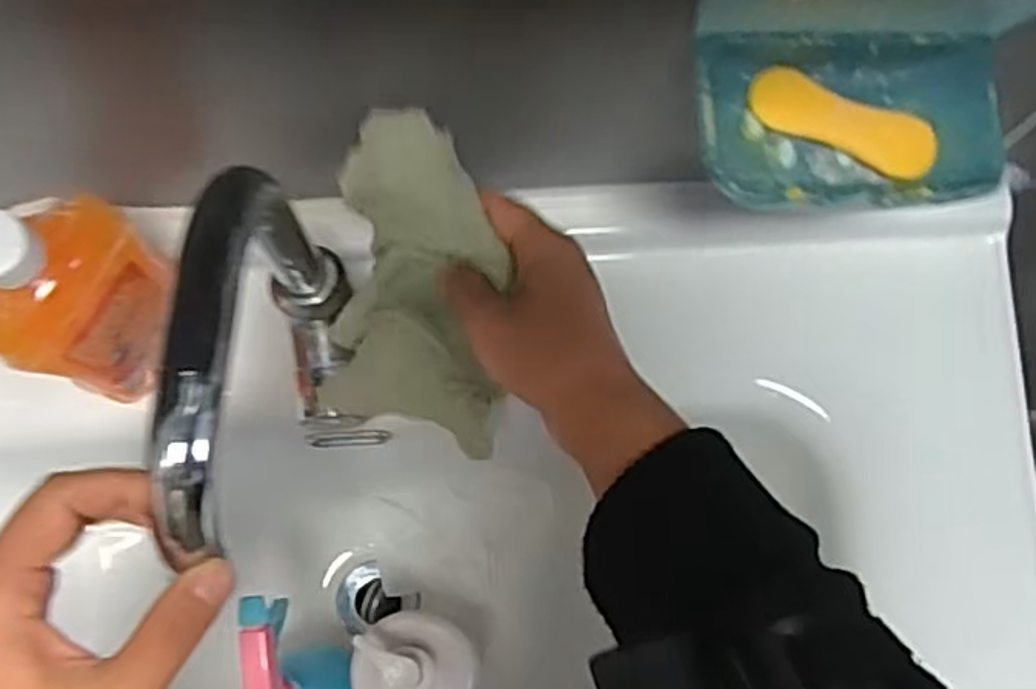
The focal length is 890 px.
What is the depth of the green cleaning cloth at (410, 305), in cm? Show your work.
Opposite edges: (419, 108), (391, 417)
Actual size ≈ 14.7 cm
Apparent size = √((419 − 391)² + (417 − 108)²) = 310 px
Distance from the camera = focal length × actual size / apparent size = 890 × 14.7 / 310 = 42.2 cm
